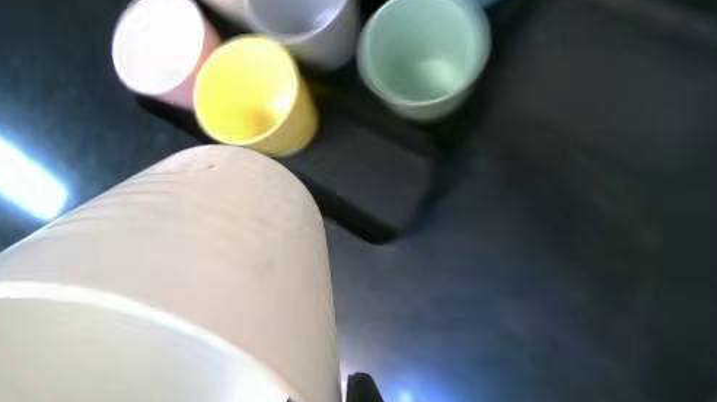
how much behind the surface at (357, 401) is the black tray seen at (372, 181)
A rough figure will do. It's 301 mm farther away.
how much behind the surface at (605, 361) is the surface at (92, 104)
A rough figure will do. It's 108 mm farther away.
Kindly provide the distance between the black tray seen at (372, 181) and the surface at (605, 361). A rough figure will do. Close to 213 mm.
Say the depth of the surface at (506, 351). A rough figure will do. Close to 351 mm.
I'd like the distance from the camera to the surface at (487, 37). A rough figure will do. 377 mm from the camera.
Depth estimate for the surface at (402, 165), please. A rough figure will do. Somewhere near 380 mm.
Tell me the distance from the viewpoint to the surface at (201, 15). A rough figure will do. I'd estimate 336 mm.
